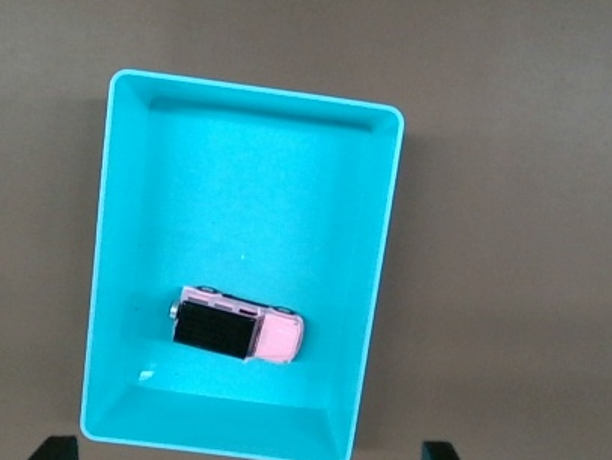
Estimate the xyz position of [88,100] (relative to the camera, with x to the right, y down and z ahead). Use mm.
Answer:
(-212, -126, 562)

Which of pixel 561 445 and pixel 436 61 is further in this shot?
pixel 561 445

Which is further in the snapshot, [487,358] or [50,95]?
[487,358]

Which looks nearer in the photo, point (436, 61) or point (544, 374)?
point (436, 61)

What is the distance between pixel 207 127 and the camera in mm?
567

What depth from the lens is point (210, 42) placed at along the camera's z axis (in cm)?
55.9

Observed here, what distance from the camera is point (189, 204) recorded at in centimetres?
57.5

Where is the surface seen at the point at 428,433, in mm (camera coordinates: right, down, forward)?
(129, 215, 613)

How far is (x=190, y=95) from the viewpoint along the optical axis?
534 mm

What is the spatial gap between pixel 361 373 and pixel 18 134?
39.8 cm

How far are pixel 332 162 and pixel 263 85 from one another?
10.0 centimetres

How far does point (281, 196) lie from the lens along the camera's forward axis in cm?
57.7

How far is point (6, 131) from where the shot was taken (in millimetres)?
563

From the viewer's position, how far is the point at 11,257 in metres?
0.579

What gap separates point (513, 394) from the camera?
2.002 ft

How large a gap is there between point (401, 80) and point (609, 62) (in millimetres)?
204

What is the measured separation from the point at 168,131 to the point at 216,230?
10.6 centimetres

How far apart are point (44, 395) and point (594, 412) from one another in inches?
22.77

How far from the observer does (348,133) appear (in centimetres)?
57.1

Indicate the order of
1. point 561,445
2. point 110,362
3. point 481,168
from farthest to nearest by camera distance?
point 561,445 > point 481,168 > point 110,362

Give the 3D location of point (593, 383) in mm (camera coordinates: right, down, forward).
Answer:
(301, 161, 612)

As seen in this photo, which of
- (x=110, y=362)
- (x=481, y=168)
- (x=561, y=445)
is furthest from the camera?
(x=561, y=445)

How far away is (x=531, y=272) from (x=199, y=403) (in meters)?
0.360
